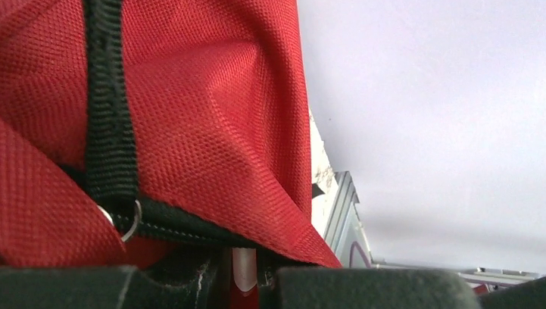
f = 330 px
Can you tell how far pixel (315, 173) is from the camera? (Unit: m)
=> 0.533
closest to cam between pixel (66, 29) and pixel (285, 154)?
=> pixel (66, 29)
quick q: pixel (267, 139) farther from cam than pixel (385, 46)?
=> Nope.
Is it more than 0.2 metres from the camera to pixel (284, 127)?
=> Nope.
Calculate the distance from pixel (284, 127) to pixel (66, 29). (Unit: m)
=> 0.073
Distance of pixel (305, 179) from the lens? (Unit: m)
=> 0.123
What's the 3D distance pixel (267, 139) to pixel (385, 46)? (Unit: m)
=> 0.408
